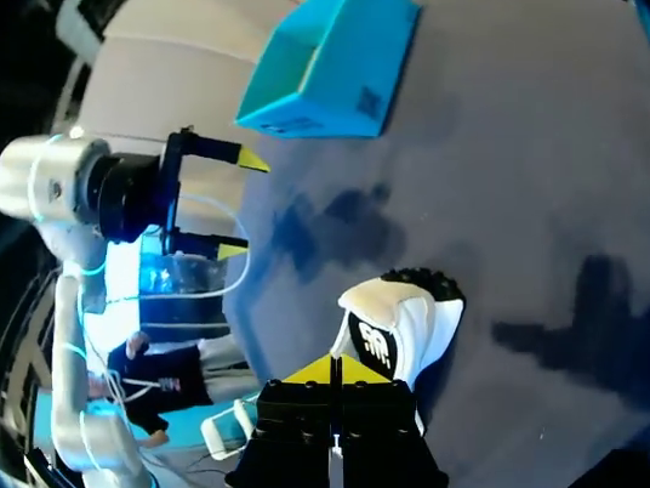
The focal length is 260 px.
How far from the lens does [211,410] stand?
1.913 meters

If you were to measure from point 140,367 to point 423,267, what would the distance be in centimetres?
149.0

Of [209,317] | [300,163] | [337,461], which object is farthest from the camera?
[209,317]

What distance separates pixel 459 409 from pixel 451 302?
0.419 feet

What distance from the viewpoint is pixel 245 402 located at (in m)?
1.845

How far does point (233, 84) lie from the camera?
1.366m

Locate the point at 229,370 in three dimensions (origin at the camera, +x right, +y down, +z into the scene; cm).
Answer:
(-58.6, 75.2, 133.0)

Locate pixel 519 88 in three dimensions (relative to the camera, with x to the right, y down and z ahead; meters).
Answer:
(0.212, -0.182, 0.183)

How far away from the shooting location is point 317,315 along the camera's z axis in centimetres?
43.4

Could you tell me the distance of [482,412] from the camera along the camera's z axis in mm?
187

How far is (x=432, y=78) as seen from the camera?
0.281 metres

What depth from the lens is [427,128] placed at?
0.287 meters

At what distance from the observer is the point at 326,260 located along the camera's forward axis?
16.83 inches

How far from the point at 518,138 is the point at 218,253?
0.344m

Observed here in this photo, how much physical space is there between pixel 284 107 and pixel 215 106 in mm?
1460

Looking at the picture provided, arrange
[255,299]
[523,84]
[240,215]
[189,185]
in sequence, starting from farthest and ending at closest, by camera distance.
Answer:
[189,185], [240,215], [255,299], [523,84]

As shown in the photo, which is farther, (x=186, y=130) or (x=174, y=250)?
(x=174, y=250)

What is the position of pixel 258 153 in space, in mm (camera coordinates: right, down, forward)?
(-216, -295, 777)

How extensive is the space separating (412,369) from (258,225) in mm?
586

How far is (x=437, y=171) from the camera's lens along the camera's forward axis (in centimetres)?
27.4

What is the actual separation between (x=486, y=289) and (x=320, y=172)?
35.4 cm

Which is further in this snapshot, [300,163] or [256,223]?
[256,223]

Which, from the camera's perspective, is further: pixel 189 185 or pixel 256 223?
pixel 189 185
